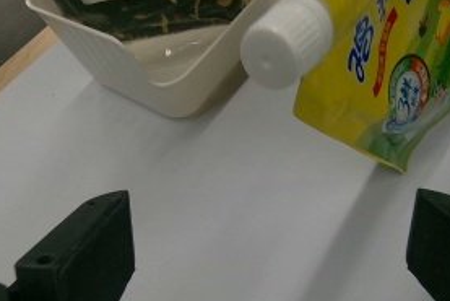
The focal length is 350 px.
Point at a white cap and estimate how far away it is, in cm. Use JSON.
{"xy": [288, 38], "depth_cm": 9.0}
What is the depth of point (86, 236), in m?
0.072
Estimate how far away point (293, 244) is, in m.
0.237
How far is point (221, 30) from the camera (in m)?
0.317
